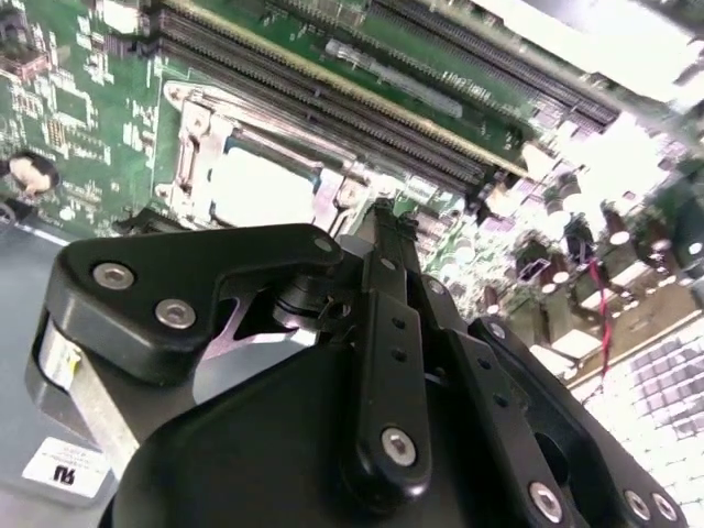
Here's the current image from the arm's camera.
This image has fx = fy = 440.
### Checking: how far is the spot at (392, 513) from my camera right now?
61 millimetres

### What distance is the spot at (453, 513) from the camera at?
65 millimetres

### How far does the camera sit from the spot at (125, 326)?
66 millimetres

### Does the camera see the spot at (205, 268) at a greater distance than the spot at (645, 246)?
No

